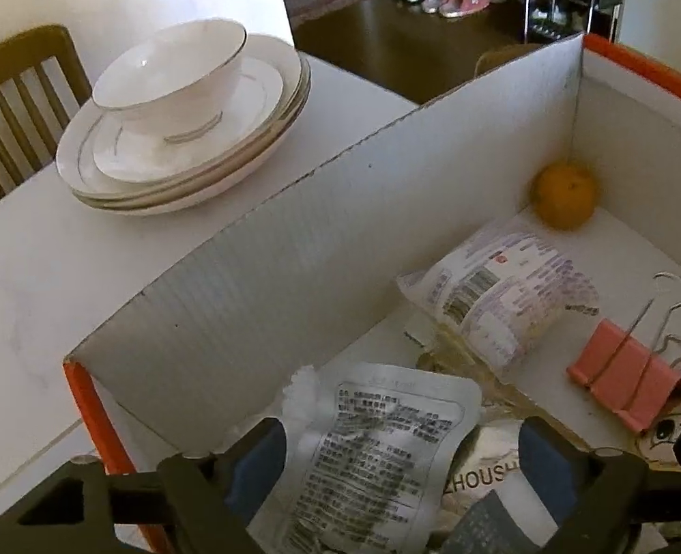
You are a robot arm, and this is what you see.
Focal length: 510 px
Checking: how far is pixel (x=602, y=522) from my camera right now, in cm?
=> Depth: 6.6 cm.
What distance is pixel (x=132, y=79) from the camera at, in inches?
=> 13.0 in or so.
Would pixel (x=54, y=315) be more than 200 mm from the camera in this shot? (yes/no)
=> Yes
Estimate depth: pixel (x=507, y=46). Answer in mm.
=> It's about 1815 mm away.
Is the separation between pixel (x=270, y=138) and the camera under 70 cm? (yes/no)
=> Yes
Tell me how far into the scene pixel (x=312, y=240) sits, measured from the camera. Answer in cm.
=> 20.1 cm.
